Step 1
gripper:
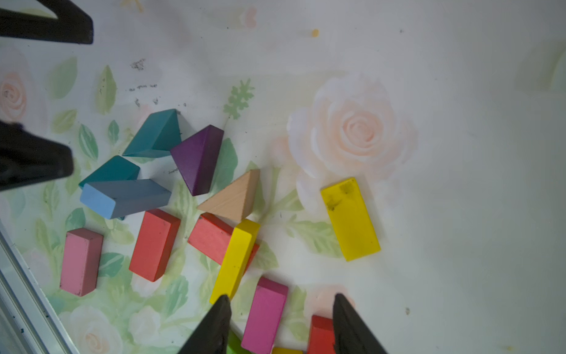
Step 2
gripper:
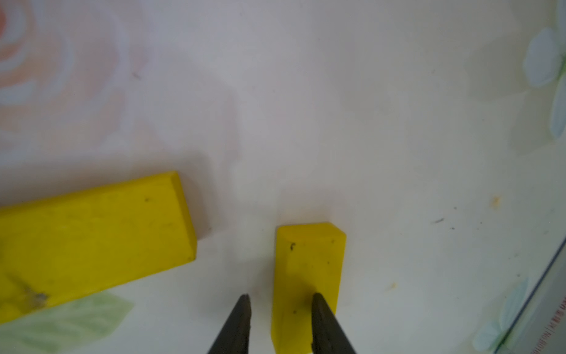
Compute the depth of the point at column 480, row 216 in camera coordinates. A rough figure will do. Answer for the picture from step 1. 17 centimeters
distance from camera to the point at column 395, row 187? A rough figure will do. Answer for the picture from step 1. 18 centimeters
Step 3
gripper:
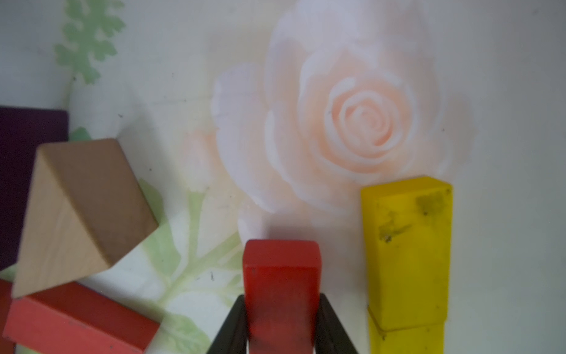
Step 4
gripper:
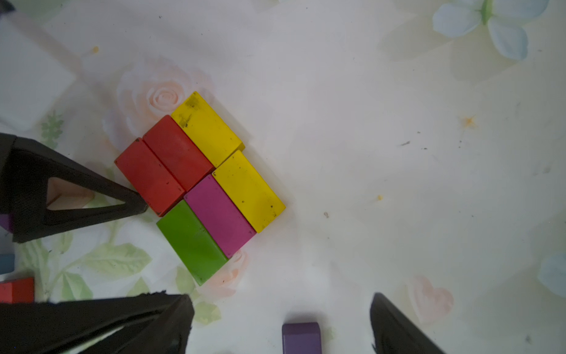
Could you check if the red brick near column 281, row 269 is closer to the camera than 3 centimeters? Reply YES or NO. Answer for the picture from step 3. NO
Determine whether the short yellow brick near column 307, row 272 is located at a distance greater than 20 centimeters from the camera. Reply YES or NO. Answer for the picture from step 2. NO
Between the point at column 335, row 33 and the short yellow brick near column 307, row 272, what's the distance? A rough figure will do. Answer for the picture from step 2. 10 centimeters
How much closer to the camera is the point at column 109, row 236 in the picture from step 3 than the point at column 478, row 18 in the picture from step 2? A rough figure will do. 4 centimeters
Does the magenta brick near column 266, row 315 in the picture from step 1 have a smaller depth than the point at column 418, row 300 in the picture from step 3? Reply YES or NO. NO
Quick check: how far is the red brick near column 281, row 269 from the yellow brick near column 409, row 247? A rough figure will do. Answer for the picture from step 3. 5 centimeters
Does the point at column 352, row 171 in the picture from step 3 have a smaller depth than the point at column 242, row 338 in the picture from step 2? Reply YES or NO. NO
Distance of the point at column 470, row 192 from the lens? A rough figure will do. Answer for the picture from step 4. 18 centimeters
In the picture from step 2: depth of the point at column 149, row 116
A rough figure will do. 7 centimeters
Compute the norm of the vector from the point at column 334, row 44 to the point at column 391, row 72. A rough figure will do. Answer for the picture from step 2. 3 centimeters
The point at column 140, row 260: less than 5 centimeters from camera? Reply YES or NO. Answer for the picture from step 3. NO
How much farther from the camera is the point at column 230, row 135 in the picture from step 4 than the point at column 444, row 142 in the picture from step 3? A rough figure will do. 9 centimeters
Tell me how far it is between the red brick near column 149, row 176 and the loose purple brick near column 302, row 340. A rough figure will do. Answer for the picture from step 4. 17 centimeters
